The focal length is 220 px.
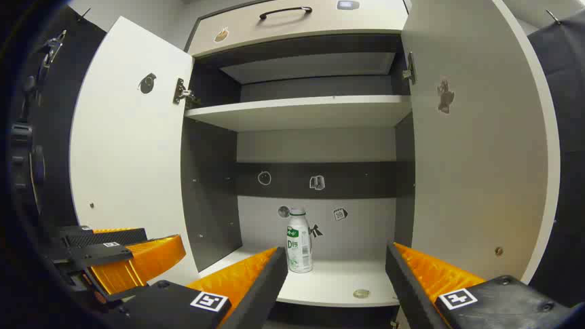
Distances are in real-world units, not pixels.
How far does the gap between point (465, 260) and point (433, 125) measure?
0.623 feet

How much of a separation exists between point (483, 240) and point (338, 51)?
18.98 inches

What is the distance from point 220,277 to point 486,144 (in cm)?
21.4

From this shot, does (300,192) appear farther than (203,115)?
Yes

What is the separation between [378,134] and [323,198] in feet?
0.841

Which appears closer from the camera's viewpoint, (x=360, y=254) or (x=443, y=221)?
(x=443, y=221)

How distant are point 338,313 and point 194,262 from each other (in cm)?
40.3

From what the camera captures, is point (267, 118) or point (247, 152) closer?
point (267, 118)

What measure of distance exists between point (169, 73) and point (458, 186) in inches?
20.98

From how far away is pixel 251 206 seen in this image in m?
0.663

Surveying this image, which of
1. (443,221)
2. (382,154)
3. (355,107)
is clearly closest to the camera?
(443,221)

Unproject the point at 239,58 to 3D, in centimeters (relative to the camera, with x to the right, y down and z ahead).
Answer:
(-14.1, -28.4, 46.0)

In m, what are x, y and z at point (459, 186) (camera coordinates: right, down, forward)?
(0.161, 0.029, 0.166)

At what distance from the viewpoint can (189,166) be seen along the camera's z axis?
1.546 ft

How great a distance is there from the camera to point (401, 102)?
0.335 metres

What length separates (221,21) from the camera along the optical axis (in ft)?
1.347

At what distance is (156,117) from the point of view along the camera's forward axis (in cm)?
36.0

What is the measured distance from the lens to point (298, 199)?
62.1cm

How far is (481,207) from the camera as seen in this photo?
0.409 ft

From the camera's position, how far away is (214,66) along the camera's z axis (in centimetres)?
49.7

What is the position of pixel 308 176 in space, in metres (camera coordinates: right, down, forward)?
(0.045, 0.039, 0.613)

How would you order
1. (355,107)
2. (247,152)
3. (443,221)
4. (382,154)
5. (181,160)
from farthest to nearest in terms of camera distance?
(247,152) → (382,154) → (181,160) → (355,107) → (443,221)

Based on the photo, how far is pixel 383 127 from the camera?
0.561m
